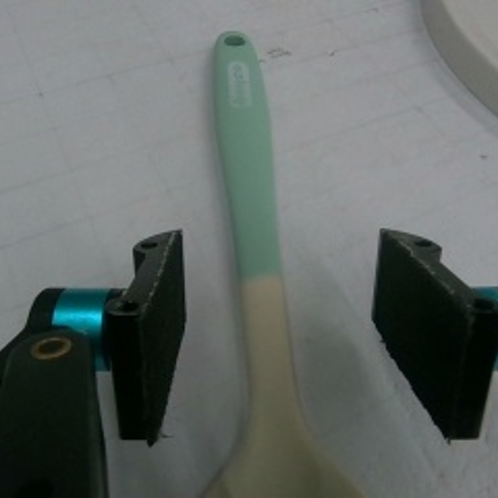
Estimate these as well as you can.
1. What's the camera depth reading for the mint-green handle, in inches? Just the number.
6.0
2. need width of the mint-green handle
I need it in inches. Just the number.
0.6
